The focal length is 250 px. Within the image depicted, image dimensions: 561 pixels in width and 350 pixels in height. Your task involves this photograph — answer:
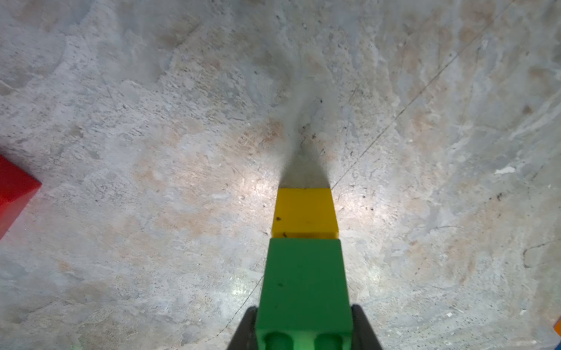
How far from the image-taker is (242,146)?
14.1 cm

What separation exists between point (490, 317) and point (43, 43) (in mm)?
334

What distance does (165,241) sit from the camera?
175 millimetres

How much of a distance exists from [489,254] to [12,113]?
0.982 ft

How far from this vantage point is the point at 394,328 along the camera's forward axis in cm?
19.9

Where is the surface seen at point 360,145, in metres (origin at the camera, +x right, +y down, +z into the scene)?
(0.045, -0.015, 0.135)

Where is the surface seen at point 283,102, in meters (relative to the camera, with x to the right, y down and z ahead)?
(0.002, -0.035, 0.129)

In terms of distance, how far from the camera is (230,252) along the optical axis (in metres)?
0.176

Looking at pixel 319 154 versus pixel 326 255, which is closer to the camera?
pixel 326 255

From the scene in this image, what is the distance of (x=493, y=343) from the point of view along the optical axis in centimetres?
20.0

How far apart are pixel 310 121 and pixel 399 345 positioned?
8.11 inches

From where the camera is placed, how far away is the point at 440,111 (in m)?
0.122

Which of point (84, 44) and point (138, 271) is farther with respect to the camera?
point (138, 271)

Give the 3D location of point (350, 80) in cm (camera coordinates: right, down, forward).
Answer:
(3.5, -4.4, 12.1)

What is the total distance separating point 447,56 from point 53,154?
216mm

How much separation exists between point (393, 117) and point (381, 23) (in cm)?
4.3

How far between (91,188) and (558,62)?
0.856 feet

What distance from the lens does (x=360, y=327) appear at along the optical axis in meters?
0.078

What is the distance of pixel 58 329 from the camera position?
22.7 cm

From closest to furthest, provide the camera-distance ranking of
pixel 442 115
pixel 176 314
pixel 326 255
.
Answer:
1. pixel 326 255
2. pixel 442 115
3. pixel 176 314

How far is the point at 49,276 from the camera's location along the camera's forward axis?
19.8 cm

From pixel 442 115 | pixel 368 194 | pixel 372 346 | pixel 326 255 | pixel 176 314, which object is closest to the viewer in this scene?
pixel 372 346

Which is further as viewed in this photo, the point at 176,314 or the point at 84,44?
the point at 176,314
